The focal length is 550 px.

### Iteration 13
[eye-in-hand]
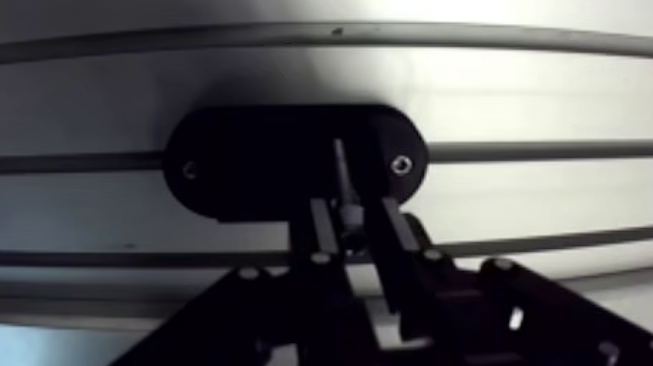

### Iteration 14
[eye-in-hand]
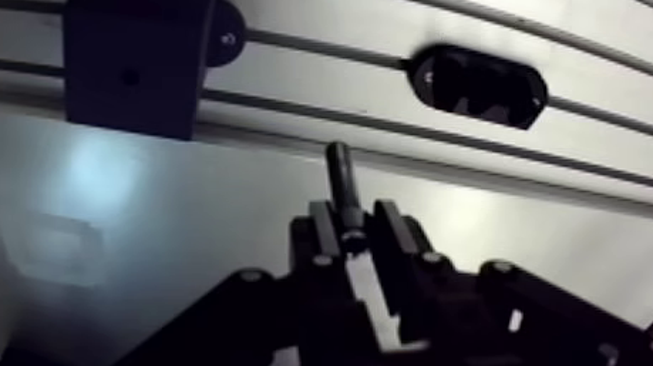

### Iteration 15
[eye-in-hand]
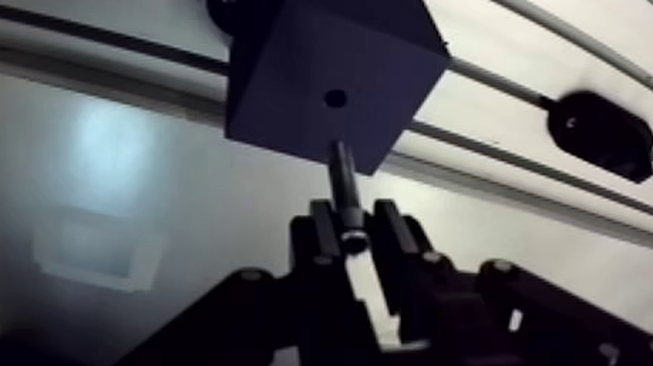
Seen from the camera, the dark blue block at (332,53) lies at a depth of 8.3 in.
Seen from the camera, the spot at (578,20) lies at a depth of 11.3 in.
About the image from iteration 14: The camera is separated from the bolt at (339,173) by 7.8 in.
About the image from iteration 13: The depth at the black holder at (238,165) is 8.0 in.
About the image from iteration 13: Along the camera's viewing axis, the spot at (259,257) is 9.6 in out.
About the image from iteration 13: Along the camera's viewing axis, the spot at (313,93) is 8.2 in out.
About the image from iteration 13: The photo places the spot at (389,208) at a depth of 6.8 in.
